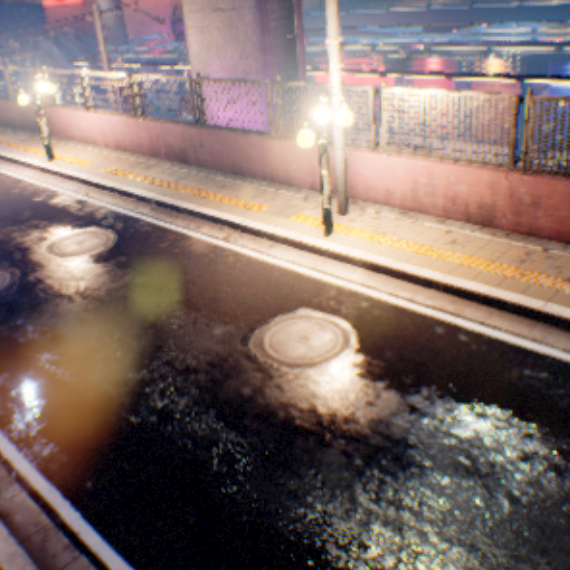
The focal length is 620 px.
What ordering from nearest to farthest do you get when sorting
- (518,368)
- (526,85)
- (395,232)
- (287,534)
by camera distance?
(287,534), (518,368), (395,232), (526,85)

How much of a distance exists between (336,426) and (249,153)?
8.06 metres

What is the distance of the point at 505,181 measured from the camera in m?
9.93

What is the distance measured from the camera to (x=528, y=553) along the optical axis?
217 inches

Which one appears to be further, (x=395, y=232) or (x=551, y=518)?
(x=395, y=232)

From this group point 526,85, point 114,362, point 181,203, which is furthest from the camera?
point 526,85

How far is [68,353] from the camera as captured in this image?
27.9ft

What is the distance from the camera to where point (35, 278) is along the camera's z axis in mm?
10667

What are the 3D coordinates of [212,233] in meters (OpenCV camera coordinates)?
(-1.43, -1.04, 11.76)

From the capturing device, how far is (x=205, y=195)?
13.1 metres

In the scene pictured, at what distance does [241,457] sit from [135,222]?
7303 millimetres

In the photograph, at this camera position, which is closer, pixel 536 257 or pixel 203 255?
pixel 536 257

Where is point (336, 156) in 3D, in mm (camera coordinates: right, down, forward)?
(880, -2358, 11020)

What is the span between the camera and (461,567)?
543 centimetres

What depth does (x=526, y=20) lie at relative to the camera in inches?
1195

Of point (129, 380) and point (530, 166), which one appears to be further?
point (530, 166)

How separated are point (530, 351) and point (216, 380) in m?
3.81

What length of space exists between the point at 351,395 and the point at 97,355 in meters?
3.50

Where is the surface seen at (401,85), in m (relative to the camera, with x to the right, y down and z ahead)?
(6.60, -11.66, 35.19)

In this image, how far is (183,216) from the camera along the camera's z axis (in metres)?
12.7

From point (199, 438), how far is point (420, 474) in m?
2.30

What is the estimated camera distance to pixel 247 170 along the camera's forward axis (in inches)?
543

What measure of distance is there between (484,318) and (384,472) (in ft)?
10.2
